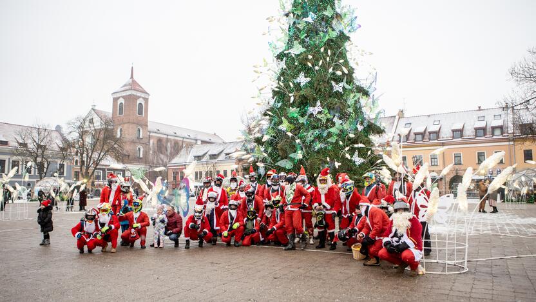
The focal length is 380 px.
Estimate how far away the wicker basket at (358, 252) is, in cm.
756.6
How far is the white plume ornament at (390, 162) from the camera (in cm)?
693.4
